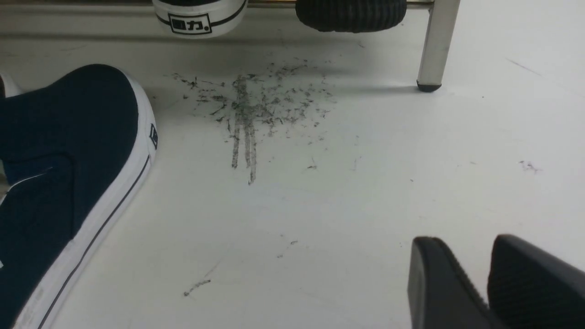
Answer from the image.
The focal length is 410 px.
- how much farther is the shelf leg at (436, 43) compared to the point at (187, 186)
- 53 mm
- Let me know the depth of the point at (325, 153).
- 331 mm
- Which is farther from the spot the photo was taken from, the point at (436, 291) or the point at (119, 300)?
- The point at (119, 300)
- What's the range from the camera to the point at (344, 35)?
- 482 mm
- what depth is the point at (57, 85) at
- 314 mm
- the depth at the point at (78, 237)?
- 243 mm
